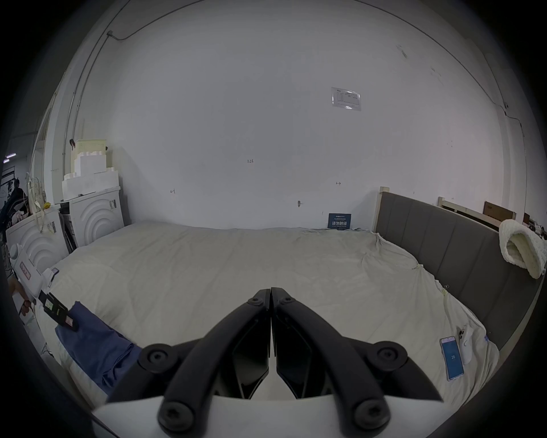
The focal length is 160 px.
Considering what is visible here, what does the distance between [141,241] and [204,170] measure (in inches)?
25.53

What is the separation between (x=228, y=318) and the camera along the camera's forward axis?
68 millimetres

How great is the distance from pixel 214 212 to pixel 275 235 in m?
0.506

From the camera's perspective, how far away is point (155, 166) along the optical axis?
3.487 feet

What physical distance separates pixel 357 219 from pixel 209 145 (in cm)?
121.0

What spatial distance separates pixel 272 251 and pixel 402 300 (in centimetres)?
60.4

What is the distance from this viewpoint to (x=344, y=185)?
105.5cm

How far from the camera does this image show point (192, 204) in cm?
113.9

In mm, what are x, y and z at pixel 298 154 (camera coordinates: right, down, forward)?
(166, -429, 1014)

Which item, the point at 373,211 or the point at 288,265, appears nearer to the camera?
the point at 288,265

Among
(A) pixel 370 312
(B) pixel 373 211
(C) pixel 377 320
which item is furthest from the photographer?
(B) pixel 373 211

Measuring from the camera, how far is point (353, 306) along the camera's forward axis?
0.418m

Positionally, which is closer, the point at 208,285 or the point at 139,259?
the point at 208,285

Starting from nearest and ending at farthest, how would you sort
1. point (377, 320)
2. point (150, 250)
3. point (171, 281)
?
point (377, 320), point (171, 281), point (150, 250)

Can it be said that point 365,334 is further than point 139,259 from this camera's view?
No

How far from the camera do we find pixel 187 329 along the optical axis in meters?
0.330

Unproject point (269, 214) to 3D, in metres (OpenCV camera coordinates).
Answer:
(-0.031, -0.036, 1.132)

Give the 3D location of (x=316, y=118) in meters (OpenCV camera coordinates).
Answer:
(0.290, -0.683, 0.934)

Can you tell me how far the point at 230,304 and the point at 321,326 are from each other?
1.511 ft

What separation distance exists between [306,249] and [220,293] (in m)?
0.472

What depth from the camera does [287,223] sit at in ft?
3.762

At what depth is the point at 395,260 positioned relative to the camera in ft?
2.018

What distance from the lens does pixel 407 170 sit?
97.9 cm
